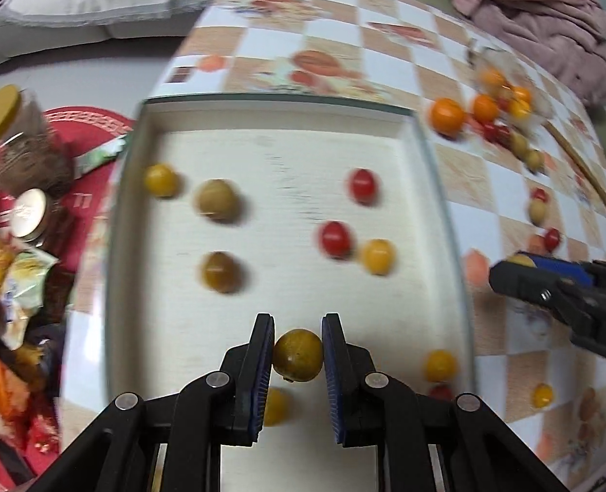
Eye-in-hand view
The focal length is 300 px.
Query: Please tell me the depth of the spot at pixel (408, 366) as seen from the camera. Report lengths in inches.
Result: Around 7.0 inches.
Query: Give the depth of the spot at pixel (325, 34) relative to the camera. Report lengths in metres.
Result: Roughly 0.287 metres from the viewpoint.
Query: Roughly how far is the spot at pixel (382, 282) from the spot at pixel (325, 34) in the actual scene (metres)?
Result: That's roughly 0.288 metres.
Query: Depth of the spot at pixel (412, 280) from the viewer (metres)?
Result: 0.199 metres, roughly.
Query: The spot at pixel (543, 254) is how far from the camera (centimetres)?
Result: It's 23.8 centimetres away.
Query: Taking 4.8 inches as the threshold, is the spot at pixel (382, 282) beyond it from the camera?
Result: Yes
